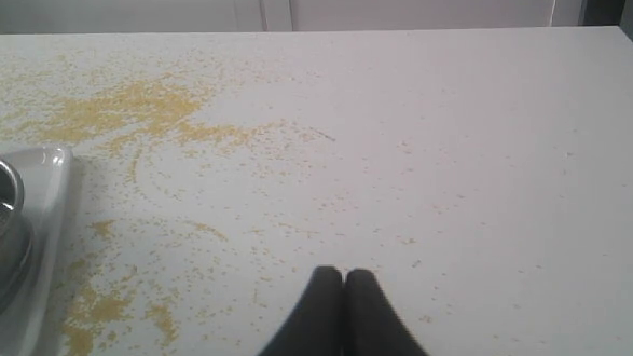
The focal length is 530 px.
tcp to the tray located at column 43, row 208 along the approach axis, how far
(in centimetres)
~28.8 cm
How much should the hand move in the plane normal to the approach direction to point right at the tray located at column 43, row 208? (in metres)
left 0.234 m and down 0.110 m
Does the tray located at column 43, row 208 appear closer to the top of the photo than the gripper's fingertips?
yes
